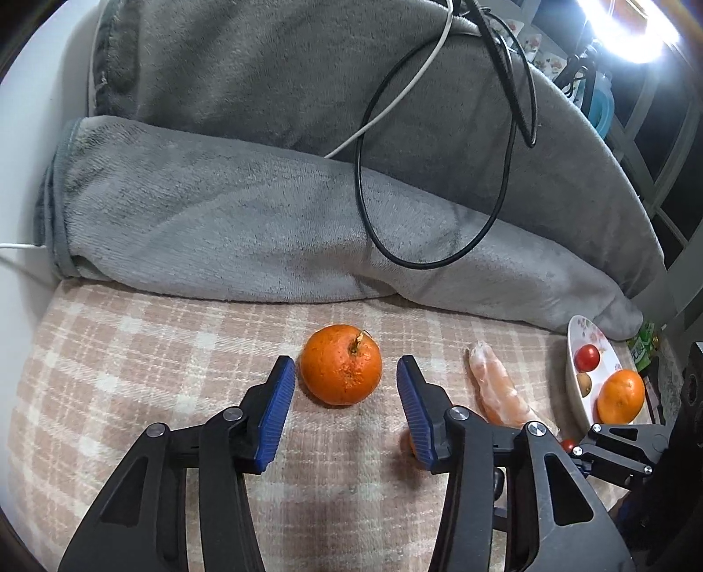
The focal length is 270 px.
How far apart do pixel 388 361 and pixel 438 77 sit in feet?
0.58

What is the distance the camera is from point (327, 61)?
0.11 metres

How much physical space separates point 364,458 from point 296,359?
6.4 centimetres

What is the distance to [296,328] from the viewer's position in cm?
15.4

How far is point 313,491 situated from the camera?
0.330ft

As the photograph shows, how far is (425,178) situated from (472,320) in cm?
11.9

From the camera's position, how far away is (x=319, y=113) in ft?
0.46

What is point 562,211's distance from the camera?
189 mm

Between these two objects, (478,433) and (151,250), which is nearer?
(478,433)

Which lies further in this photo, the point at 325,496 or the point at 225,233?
the point at 225,233

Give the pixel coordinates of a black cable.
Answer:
[365,211]

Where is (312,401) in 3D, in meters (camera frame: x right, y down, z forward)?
(-0.018, 0.056, 0.130)

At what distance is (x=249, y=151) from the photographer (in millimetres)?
138

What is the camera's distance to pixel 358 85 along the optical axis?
12.5 centimetres

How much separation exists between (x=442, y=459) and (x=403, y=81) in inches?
7.12

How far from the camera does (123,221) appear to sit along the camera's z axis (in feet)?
0.36

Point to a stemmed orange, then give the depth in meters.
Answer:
[341, 371], 0.117 meters

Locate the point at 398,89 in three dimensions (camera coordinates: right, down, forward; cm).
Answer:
(3.1, -12.1, 12.5)

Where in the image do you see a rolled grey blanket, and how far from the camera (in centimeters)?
[264,229], 14.2 centimeters
